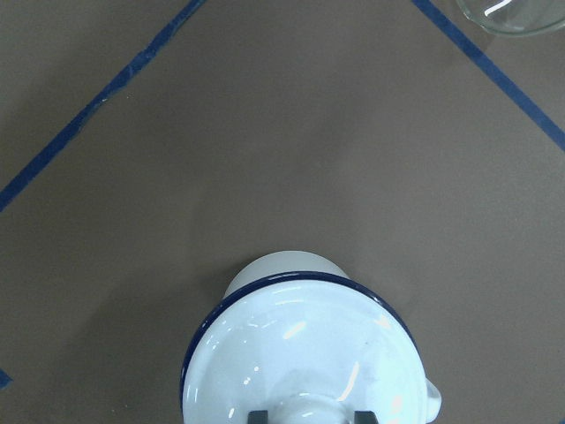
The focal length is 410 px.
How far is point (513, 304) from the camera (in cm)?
28.9
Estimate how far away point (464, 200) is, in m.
0.290
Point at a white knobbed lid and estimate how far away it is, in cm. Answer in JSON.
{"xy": [300, 353], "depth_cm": 16.9}
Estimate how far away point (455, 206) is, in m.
0.290
